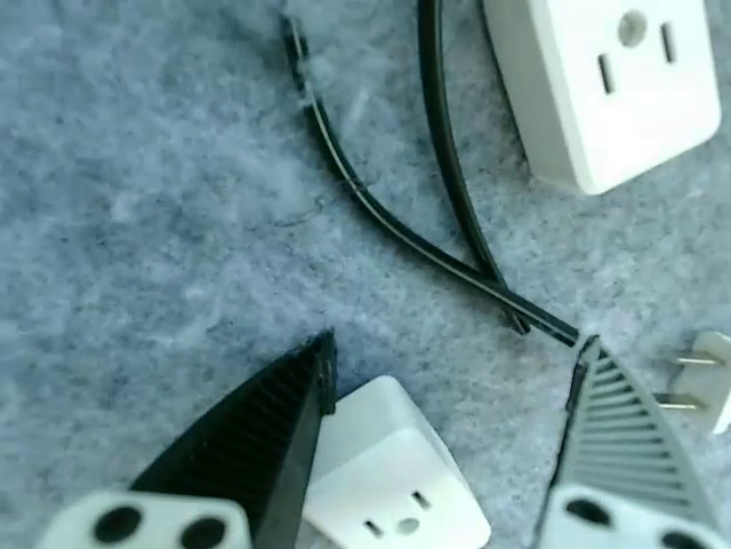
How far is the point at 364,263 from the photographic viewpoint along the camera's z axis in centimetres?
10.2

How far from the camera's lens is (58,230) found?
94mm

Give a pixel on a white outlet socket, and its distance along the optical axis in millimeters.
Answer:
(388, 486), 100 millimeters

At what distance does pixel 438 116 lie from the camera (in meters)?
0.089

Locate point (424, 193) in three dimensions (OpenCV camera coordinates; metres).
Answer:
(0.011, -0.016, 0.099)

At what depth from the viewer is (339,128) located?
9.3cm

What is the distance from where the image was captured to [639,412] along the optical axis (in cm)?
9.6

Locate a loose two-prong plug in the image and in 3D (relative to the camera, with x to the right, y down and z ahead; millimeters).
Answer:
(703,383), at (78, 25, 119)

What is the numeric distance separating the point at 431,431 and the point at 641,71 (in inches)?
3.01

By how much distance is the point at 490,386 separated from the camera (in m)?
0.114

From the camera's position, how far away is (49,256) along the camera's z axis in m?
0.095

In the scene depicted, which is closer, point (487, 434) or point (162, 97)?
point (162, 97)

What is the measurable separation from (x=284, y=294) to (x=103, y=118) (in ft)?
0.145

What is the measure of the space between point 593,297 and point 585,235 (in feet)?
0.046

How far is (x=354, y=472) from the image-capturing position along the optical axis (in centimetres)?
9.8

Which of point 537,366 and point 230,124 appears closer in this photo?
point 230,124

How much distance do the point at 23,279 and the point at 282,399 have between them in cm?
5.3

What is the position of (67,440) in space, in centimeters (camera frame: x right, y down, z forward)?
(-6.2, 3.5, 10.8)
